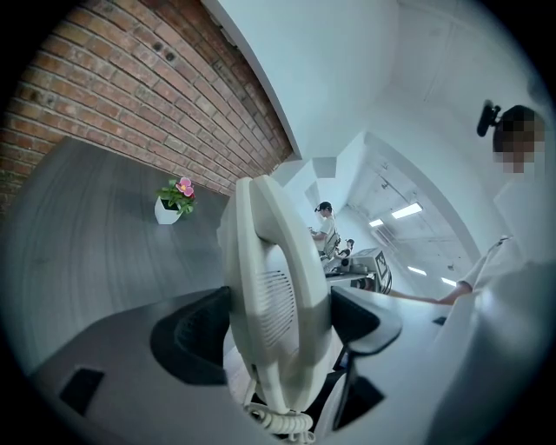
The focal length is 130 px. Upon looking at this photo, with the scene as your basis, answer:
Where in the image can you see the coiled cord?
(282,421)

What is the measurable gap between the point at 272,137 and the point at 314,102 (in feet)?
1.23

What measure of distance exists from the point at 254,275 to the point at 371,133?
5.131 ft

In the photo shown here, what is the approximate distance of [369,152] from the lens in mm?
2200

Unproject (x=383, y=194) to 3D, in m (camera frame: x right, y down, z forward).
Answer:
(2.769, -0.772, 2.866)

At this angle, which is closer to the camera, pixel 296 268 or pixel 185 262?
pixel 296 268

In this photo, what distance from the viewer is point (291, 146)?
3.456 feet

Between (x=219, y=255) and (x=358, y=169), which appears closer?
(x=219, y=255)

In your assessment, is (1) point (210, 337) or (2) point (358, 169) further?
(2) point (358, 169)

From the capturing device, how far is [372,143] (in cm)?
106.5

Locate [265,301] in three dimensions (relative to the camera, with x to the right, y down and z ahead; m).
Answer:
(-0.010, 0.061, 0.094)

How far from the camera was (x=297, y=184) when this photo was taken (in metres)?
1.25

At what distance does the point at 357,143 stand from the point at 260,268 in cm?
147.0

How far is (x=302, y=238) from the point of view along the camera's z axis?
94 mm

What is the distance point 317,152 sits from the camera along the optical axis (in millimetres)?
1022

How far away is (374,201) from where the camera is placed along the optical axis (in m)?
3.50

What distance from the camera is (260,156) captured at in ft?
3.04

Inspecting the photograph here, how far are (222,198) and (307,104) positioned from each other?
2.790ft
